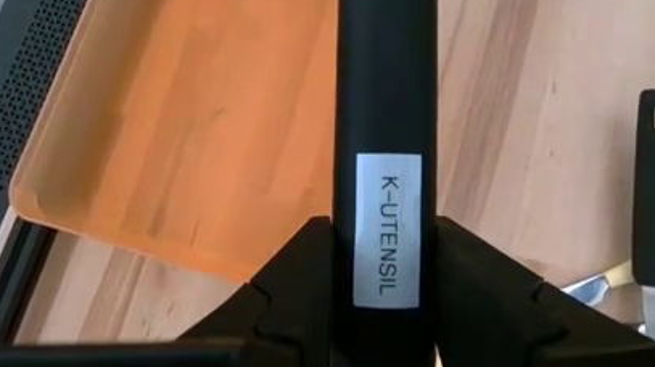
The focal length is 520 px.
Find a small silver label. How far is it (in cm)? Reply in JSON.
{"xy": [388, 173], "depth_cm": 9.5}
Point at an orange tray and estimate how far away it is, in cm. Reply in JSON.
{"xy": [177, 156], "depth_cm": 36.2}
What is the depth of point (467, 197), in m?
0.34
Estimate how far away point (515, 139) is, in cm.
35.1
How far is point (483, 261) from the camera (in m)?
0.08
